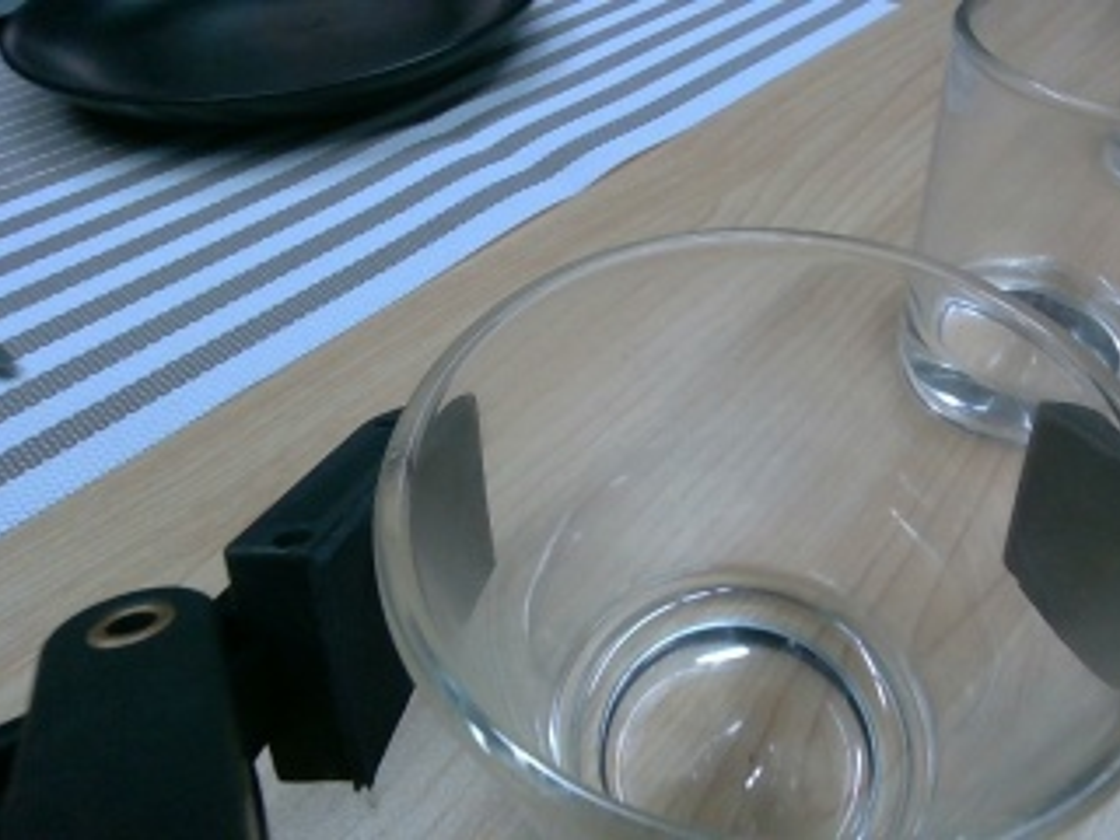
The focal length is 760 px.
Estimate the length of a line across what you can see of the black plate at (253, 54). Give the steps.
Real size ≈ 16.5 cm
Edge pixels: (8, 63), (456, 63)
Size in pixels = 456 - 8 = 448 px
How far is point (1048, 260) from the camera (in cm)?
15.4
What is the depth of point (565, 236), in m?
0.243
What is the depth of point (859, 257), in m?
0.099
